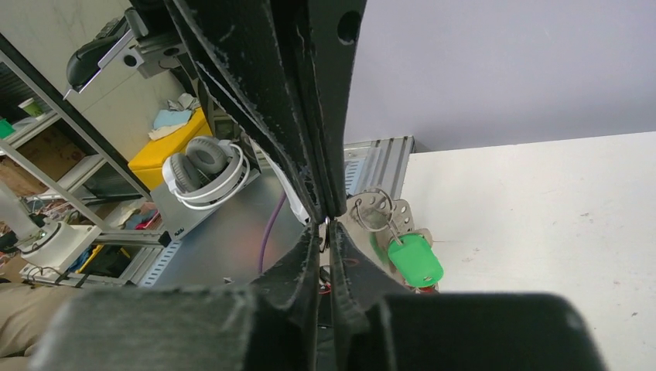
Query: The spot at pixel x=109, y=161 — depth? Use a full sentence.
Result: Looking through the camera, the spot at pixel x=109, y=161 is about 236.0 cm away.
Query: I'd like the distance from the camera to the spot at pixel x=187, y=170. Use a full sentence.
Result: The z-distance from the camera to the spot at pixel x=187, y=170 is 79.8 cm.
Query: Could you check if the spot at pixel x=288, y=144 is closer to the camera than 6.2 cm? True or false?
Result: False
